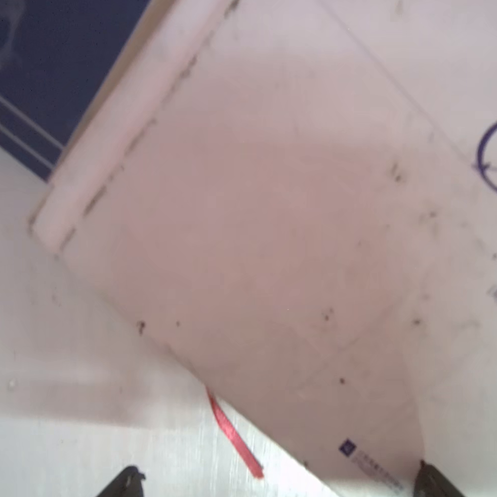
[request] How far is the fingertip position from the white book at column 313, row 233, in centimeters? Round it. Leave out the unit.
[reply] 7
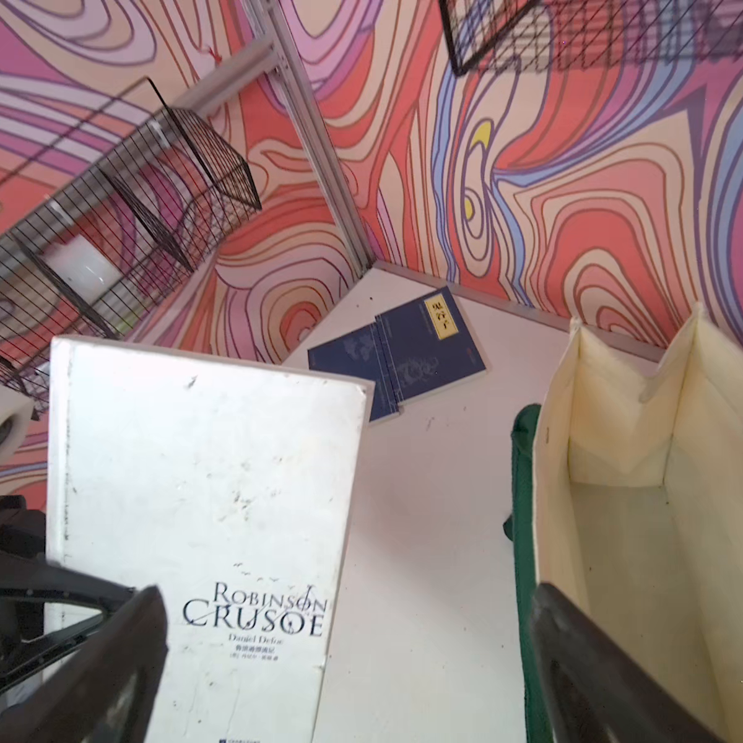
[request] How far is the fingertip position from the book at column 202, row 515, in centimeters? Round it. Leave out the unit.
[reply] 15
